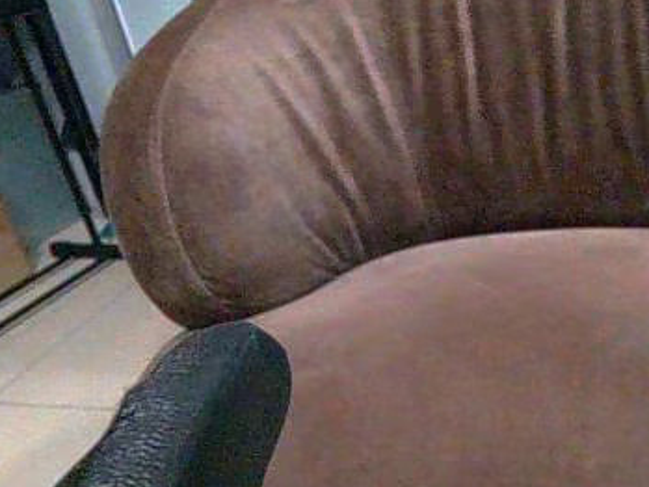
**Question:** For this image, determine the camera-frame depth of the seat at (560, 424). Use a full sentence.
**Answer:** The camera sees the seat at (560, 424) at a depth of 47.1 centimeters.

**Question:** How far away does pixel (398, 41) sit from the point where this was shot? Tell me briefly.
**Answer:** From the lens, pixel (398, 41) is about 82.9 centimeters away.

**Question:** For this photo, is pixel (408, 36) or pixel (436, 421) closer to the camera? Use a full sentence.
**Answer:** Between pixel (436, 421) and pixel (408, 36), the nearer to the camera turns out to be pixel (436, 421).

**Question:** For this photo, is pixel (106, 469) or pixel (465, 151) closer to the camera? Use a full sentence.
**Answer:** When pixel (106, 469) and pixel (465, 151) are compared by distance to the camera, the closer is pixel (106, 469).

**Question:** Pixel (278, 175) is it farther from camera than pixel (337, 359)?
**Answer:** yes

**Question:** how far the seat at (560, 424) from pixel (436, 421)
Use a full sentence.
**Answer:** The straight-line distance between the seat at (560, 424) and pixel (436, 421) is 8.4 centimeters.

